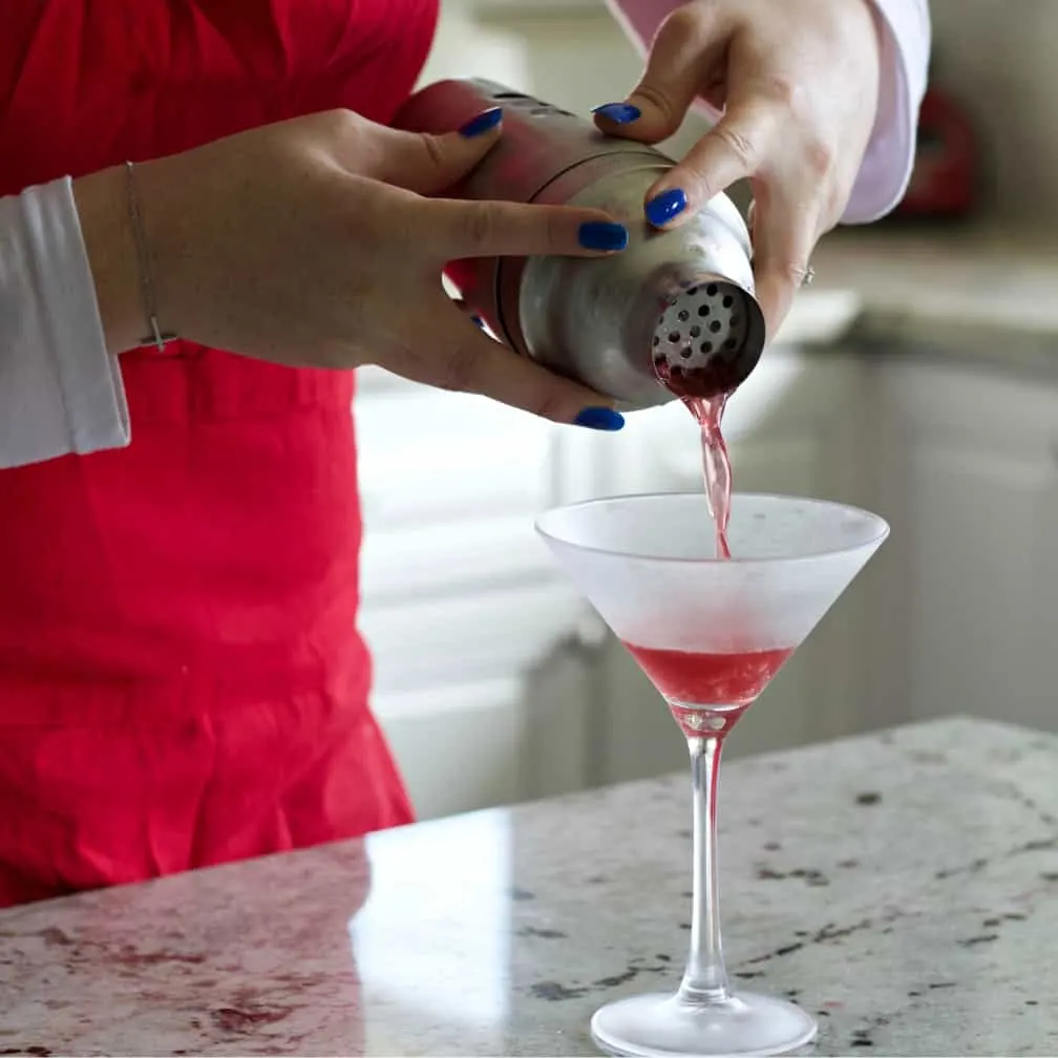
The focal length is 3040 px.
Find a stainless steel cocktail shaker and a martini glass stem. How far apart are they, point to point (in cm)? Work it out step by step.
Stainless steel cocktail shaker: at (615, 296), depth: about 96.2 cm
Martini glass stem: at (704, 882), depth: about 98.6 cm
Difference in the image plane: about 19.0 cm
Depth difference = 98.6 - 96.2 = 2.4 cm
Distance = sqrt(difference in the image plane^2 + depth difference^2) = sqrt(19.0^2 + 2.4^2) = 19.2 cm
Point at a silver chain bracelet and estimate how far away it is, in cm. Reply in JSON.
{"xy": [144, 268], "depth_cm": 102.5}
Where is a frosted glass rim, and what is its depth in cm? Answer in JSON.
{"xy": [717, 561], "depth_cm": 94.0}
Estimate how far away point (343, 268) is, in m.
0.990
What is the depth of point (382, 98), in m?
1.223
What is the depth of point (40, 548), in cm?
119.8
